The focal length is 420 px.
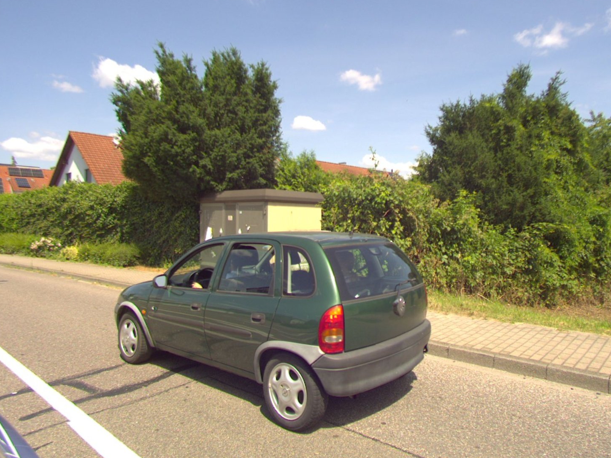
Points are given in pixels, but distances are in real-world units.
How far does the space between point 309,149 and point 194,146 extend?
3.53 metres

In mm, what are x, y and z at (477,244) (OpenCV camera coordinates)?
(4497, 396, 10700)

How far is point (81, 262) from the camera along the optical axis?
656 inches

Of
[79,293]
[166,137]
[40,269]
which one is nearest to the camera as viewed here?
[79,293]

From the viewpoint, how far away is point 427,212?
27.6ft

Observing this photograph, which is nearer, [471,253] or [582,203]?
[471,253]

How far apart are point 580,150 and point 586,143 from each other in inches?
19.8

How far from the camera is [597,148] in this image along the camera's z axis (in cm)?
1620

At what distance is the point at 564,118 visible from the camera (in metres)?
13.5

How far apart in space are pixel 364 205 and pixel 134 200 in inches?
380

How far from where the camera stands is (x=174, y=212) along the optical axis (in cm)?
1324

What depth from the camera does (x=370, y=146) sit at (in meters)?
8.24

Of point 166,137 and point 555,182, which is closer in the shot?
point 166,137

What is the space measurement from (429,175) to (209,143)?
11.9 meters

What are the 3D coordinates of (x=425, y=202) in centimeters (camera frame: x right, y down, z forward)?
(246, -53, 848)

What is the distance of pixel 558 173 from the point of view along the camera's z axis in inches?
529

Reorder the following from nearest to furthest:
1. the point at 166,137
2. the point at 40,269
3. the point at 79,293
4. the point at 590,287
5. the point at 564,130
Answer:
the point at 79,293
the point at 166,137
the point at 590,287
the point at 564,130
the point at 40,269

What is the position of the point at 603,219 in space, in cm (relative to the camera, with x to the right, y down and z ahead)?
(930, -28, 1253)

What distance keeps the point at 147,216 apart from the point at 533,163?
1222 centimetres

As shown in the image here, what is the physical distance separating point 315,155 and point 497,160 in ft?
20.6

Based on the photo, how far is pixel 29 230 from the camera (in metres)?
22.4

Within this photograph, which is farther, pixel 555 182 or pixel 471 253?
pixel 555 182

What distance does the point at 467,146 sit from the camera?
13.9 m
